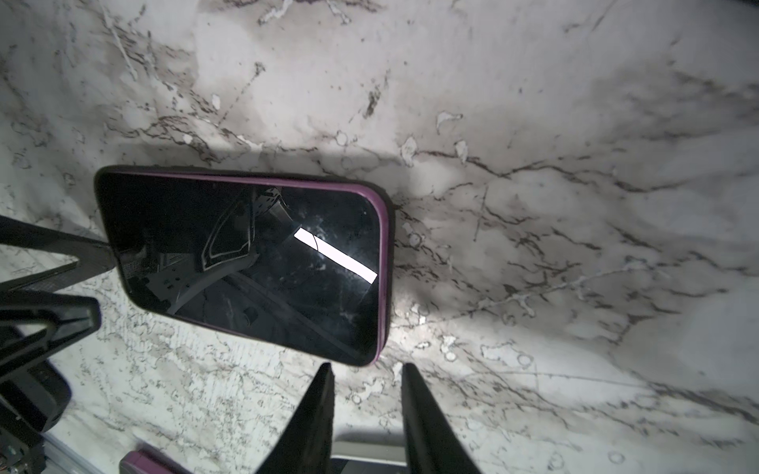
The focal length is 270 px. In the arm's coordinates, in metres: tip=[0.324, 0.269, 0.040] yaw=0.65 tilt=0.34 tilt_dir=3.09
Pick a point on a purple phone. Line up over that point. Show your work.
Purple phone: pixel (254, 255)
Going straight down, the gripper lands at: (375, 350)
Offset right in the picture ≈ -0.053 m
Offset up in the picture ≈ 0.035 m
Picture right, in the arm's axes = (cos(yaw), sin(yaw)) = (cos(0.65), sin(0.65)) = (0.796, 0.605)
Picture up, in the arm's axes = (-sin(yaw), cos(yaw)) = (-0.605, 0.796)
Move = offset right * picture right + offset up * picture up = -0.053 * (0.796, 0.605) + 0.035 * (-0.605, 0.796) = (-0.063, -0.004) m
New position = tip + move = (0.324, 0.269) + (-0.063, -0.004) = (0.261, 0.265) m
Length of the move = sqrt((-0.063)^2 + (-0.004)^2) = 0.063 m
Lined up to begin with (within 0.02 m)? 0.063 >= 0.02, so no
